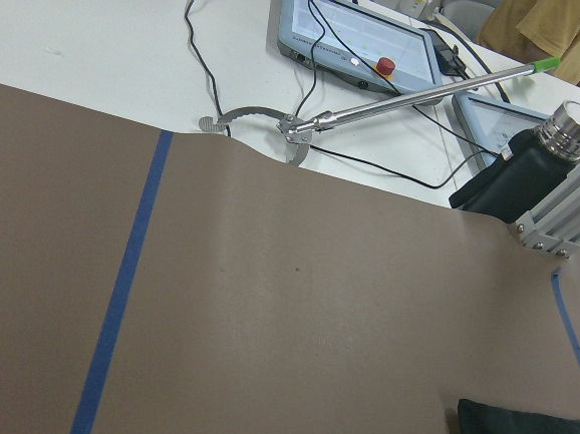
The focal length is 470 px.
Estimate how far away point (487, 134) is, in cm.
77.8
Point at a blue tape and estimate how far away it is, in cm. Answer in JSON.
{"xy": [94, 383], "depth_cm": 26.6}
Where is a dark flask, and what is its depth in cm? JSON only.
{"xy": [538, 157], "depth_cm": 46.6}
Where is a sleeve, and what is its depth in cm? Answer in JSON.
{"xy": [552, 24], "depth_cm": 118.7}
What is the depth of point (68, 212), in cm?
32.2
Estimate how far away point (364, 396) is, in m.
0.326
